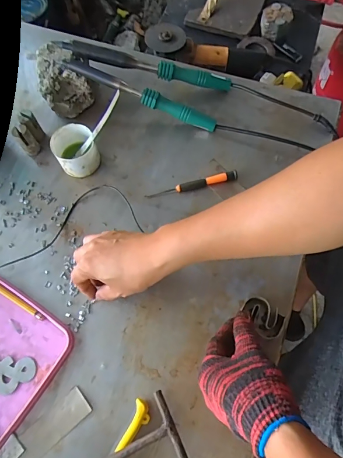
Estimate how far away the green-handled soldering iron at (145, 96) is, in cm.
56.0
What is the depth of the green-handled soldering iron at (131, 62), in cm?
57.9
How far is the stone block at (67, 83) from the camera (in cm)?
59.2
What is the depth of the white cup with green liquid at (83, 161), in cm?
54.8
